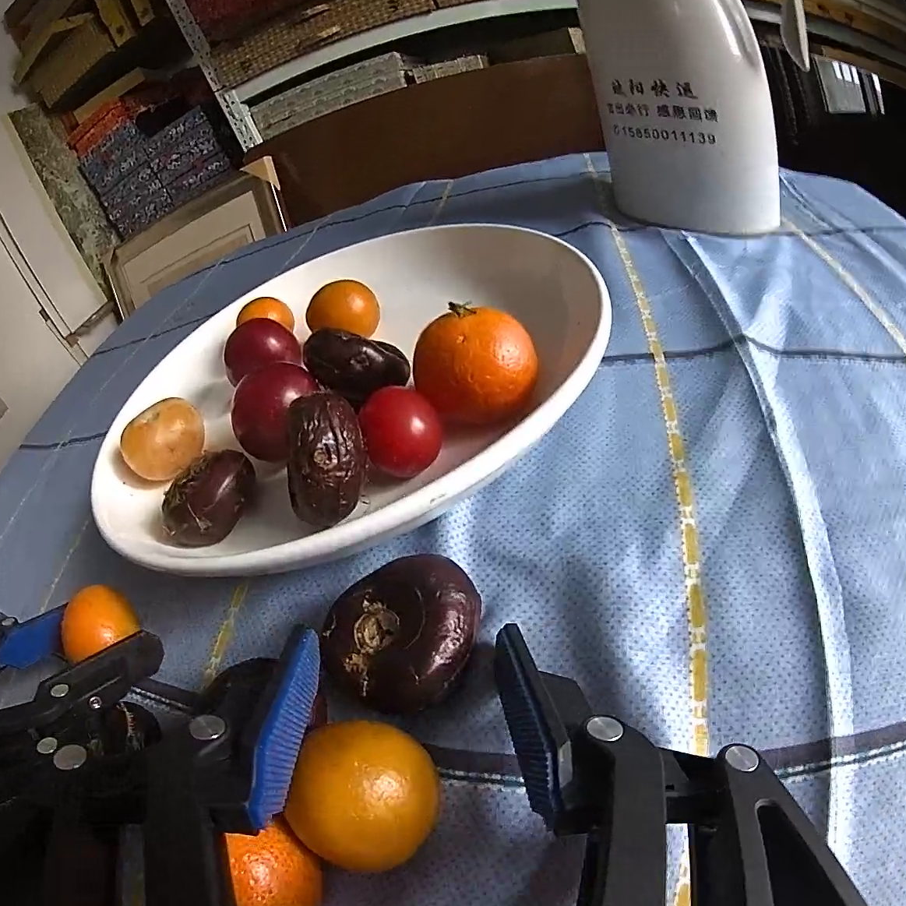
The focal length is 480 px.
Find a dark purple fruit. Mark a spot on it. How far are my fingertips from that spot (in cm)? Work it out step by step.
Where the fingertips would meet: pixel (412, 648), depth ≈ 12.9 cm
Dark purple fruit: pixel (402, 632), depth ≈ 12.1 cm
Forward = object depth − fingertip depth = 12.1 − 12.9 = -0.8 cm
Right of the fingertips ≈ -0.3 cm
Down from the fingertips ≈ -0.7 cm
Total distance = √(forward² + right² + down²) = √((-0.8)² + (-0.3)² + (-0.7)²) = 1.1 cm
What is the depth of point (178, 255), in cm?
108.1
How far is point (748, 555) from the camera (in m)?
0.118
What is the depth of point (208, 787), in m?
0.063
